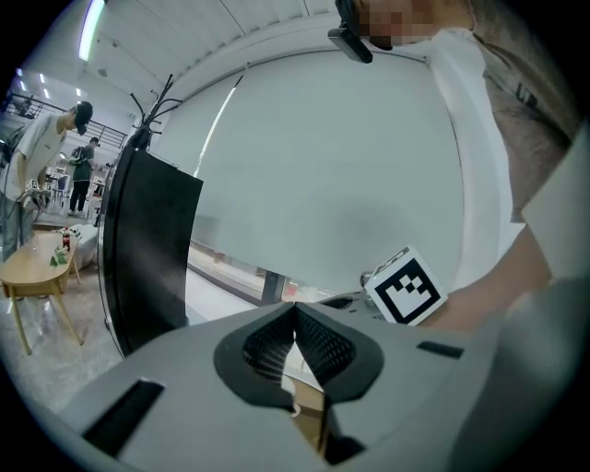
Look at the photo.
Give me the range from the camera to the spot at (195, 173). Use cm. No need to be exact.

94cm

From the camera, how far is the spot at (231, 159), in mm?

826mm

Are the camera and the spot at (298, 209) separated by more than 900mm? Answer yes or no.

no

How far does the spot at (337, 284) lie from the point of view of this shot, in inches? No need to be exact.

23in

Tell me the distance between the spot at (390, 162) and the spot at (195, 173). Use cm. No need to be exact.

134cm

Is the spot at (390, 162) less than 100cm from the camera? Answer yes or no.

yes

